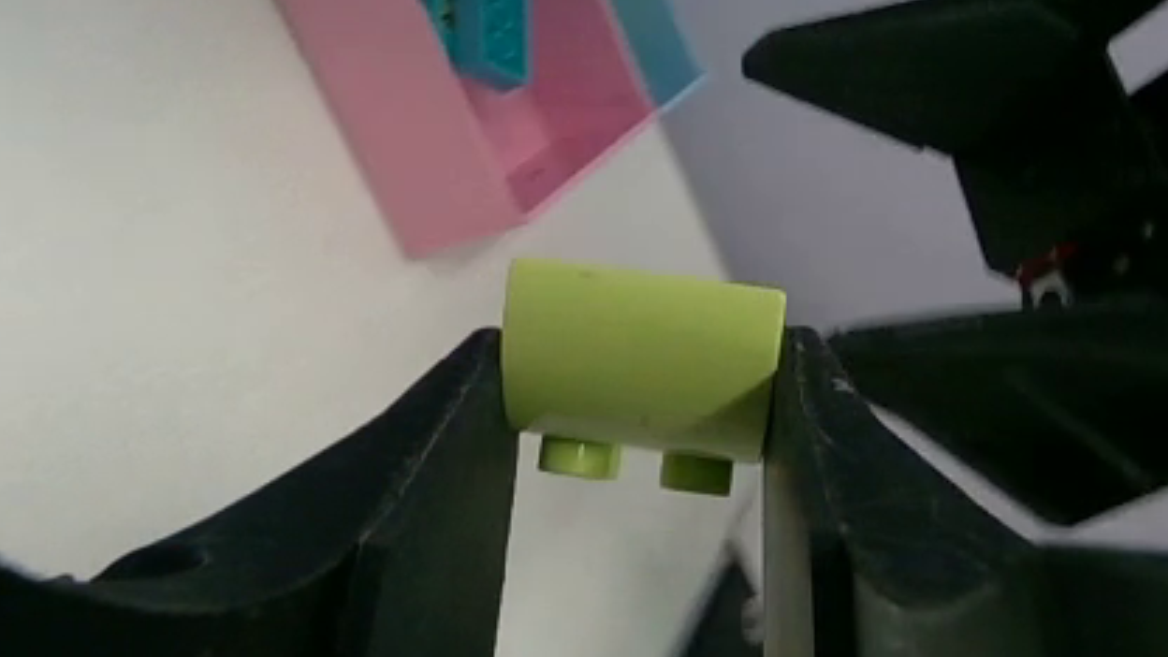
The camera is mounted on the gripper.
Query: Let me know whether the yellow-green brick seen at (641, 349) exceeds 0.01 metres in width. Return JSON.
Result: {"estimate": true}
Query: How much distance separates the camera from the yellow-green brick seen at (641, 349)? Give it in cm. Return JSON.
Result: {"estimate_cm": 12.0}
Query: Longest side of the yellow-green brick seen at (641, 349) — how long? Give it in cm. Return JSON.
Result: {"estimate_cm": 3.0}
